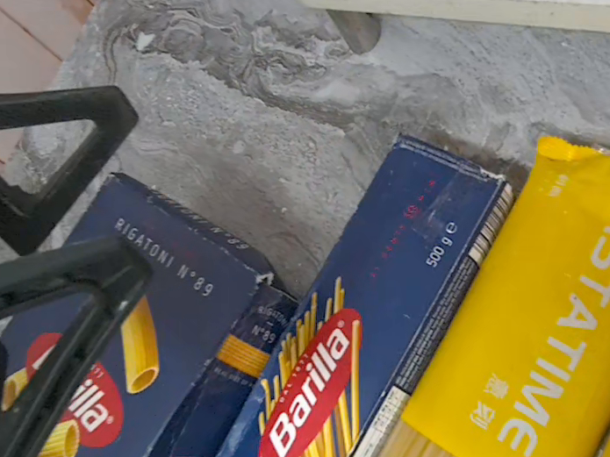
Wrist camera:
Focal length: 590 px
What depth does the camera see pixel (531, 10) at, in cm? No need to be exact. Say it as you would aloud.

twenty-seven centimetres

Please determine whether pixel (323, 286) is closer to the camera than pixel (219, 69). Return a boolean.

true

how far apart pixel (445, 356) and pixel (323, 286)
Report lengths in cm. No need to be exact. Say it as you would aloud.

seven centimetres

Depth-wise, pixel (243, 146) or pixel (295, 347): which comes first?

pixel (295, 347)

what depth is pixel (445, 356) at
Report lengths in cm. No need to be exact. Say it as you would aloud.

twenty-seven centimetres

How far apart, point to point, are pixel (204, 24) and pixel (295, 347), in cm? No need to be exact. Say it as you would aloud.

thirty-two centimetres

